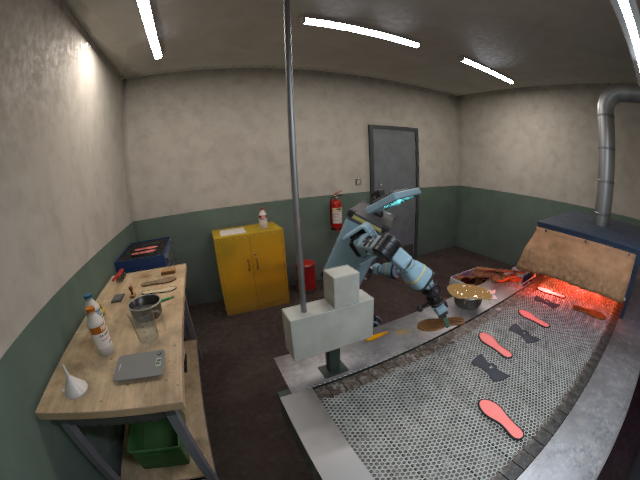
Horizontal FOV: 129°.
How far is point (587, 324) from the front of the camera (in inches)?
42.86

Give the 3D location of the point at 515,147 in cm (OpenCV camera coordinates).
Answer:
(297.1, -140.6, 345.6)

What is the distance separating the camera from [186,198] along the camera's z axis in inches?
116.27

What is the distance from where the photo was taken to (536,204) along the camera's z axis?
331.3cm

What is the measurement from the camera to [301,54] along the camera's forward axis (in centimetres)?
258.5

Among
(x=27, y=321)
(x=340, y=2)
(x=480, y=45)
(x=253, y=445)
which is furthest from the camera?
(x=480, y=45)

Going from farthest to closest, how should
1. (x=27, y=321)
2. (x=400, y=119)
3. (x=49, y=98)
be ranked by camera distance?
1. (x=400, y=119)
2. (x=49, y=98)
3. (x=27, y=321)

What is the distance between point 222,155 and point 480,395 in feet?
10.394

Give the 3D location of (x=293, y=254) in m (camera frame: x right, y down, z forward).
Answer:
(-0.343, 0.187, 3.663)

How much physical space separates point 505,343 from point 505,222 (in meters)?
3.524

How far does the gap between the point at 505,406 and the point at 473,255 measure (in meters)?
4.162

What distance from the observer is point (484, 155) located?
13.240 feet

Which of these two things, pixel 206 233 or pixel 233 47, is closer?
pixel 233 47

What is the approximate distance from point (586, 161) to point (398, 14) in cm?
304.2

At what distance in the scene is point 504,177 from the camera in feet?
12.353

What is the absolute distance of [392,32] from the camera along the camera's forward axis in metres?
2.014

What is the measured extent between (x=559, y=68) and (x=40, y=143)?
14.773 feet

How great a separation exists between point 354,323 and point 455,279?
140.8cm

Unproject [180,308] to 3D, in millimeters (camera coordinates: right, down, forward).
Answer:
(-756, 371, 1384)

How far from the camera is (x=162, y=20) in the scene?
1.403 m

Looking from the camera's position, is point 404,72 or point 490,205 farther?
point 490,205

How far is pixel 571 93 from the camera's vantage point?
2356mm

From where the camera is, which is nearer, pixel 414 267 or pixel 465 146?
pixel 414 267
